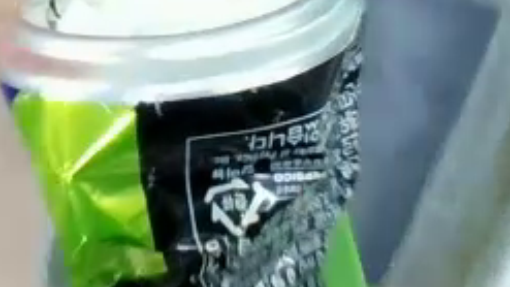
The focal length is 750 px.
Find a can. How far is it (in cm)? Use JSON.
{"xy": [193, 153], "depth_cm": 10.4}
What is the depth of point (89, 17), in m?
0.11
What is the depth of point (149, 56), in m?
0.10
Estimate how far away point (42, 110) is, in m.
0.11
